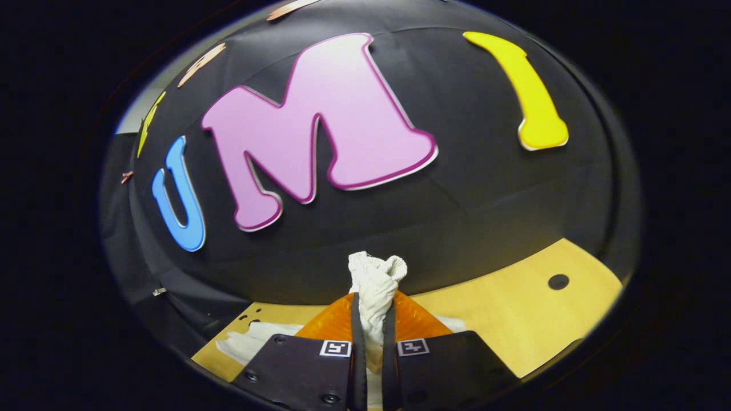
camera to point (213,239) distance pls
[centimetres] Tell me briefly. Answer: I'd say 32.0 centimeters.
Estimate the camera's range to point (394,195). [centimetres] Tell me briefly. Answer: It's about 25.2 centimeters away.
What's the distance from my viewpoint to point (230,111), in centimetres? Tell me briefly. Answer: 20.6 centimeters from the camera.
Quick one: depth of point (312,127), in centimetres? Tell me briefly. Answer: The camera is 22.1 centimeters from point (312,127).
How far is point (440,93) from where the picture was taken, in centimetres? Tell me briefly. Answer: 19.0 centimeters or so.
